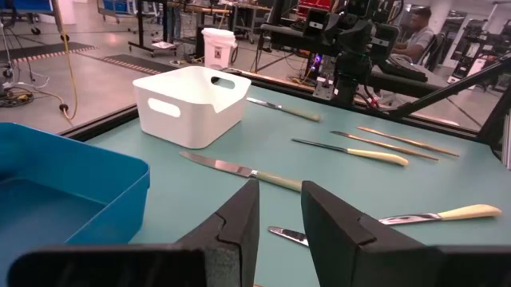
Query: Which way should the gripper move sideways to bump into the blade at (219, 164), right or left, from the camera's view?
Result: left
Query: If the right side of the image is trimmed away right up to the gripper, is the blade removed?
Result: no
